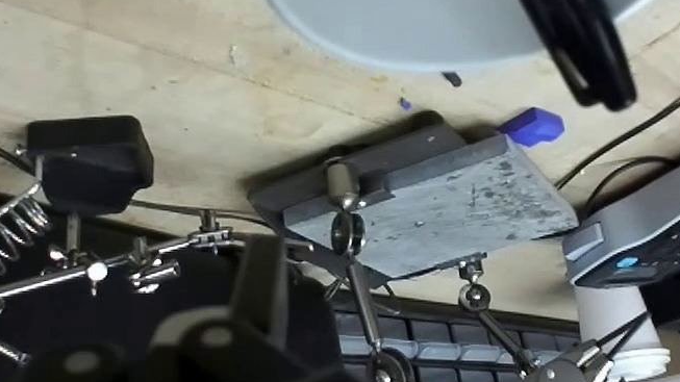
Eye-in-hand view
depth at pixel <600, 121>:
47 centimetres
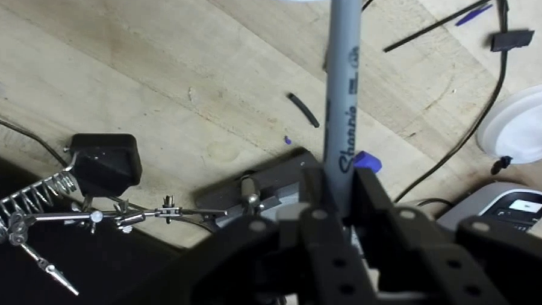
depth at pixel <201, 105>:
38 centimetres
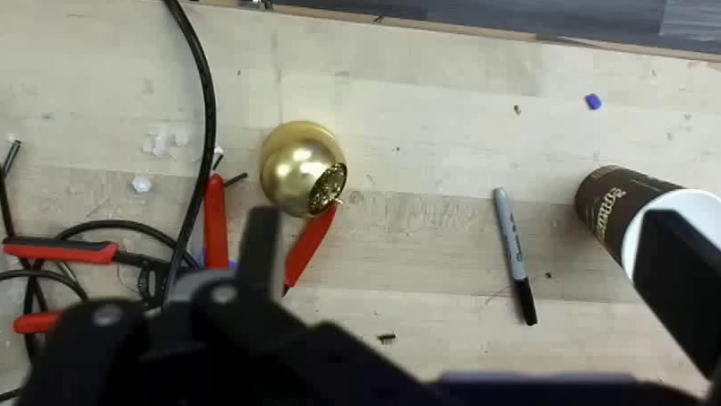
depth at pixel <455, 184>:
57 centimetres
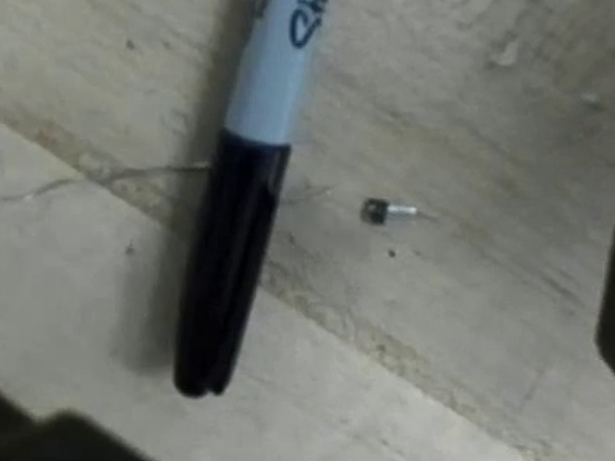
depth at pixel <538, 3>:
21 centimetres
